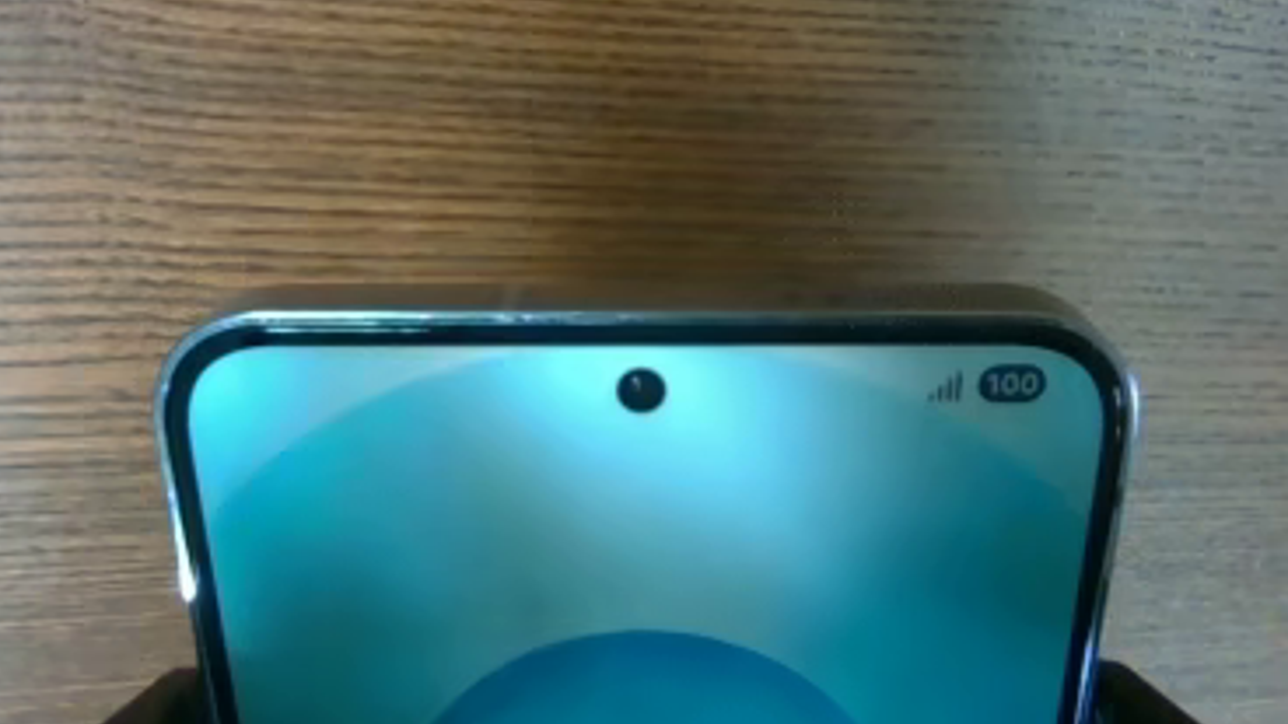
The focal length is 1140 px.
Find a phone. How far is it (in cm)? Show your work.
Pixel: (649, 564)
Opposite edges: (194, 622), (1097, 622)
Span in pixels = 1097 - 194 = 903 px
Physical span ~ 7.0 cm
Depth = focal length * physical span / span in pixels = 1140 * 7.0 / 903 = 8.8 cm
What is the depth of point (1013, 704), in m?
0.090
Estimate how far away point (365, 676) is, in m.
0.088
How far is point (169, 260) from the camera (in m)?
0.145
